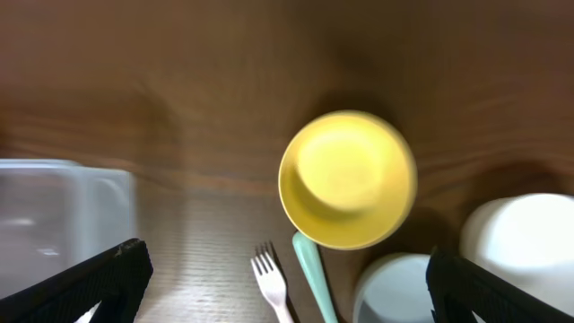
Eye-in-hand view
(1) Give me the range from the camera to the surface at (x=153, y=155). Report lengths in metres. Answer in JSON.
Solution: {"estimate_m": 0.291}
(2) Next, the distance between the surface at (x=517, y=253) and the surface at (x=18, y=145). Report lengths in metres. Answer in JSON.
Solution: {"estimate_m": 0.522}
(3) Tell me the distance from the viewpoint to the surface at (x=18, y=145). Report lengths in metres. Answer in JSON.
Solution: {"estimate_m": 0.287}
